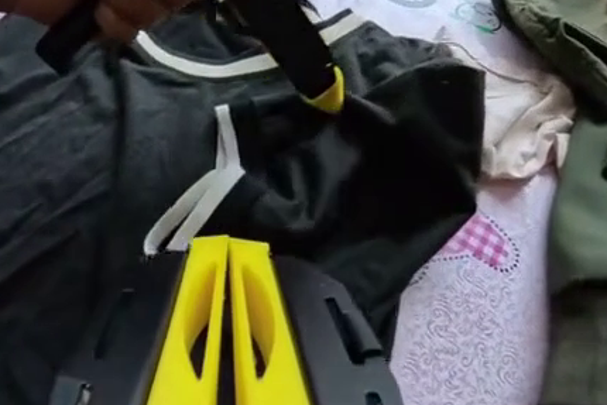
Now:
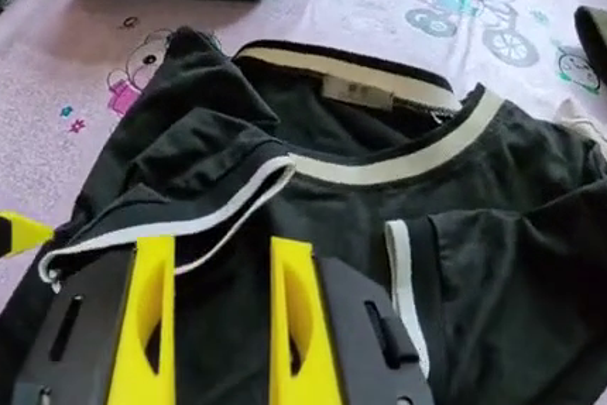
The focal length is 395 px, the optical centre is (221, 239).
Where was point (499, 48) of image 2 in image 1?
out of view
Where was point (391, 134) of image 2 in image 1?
[254, 42]
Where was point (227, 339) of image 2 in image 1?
[78, 178]
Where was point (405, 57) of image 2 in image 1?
out of view
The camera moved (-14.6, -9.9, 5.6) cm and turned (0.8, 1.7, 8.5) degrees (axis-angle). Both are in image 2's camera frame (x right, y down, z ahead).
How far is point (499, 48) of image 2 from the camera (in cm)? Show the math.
In image 1: out of view, so can't triangulate
Estimated depth ≈ 31.9 cm
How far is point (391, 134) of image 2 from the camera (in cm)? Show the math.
In image 1: (254, 42)
Lens distortion: too large to triangulate
Estimated depth ≈ 30.0 cm
